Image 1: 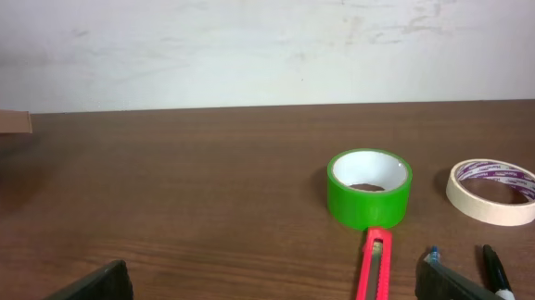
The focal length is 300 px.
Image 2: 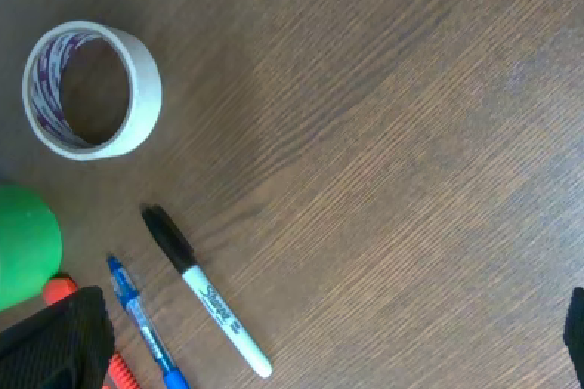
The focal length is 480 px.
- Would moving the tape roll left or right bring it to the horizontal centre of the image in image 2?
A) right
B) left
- A
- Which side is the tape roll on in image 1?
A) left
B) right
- B
